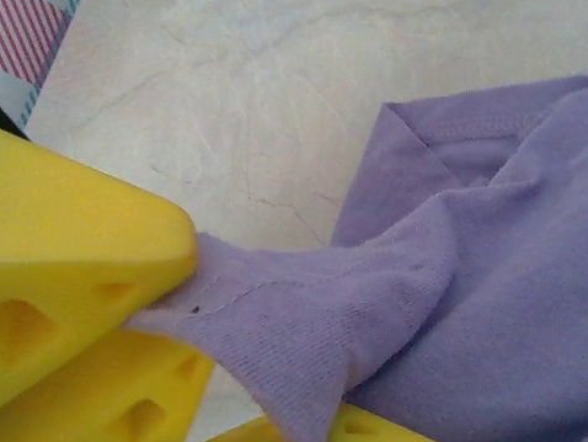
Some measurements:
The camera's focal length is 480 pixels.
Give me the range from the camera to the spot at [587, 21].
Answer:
Approximately 0.202 m.
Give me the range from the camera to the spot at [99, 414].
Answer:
Approximately 0.073 m.
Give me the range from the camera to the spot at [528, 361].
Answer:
Approximately 0.097 m.
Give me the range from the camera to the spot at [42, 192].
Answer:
Approximately 0.069 m.
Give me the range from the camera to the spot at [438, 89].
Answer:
Approximately 0.235 m.
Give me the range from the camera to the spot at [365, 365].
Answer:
Approximately 0.087 m.
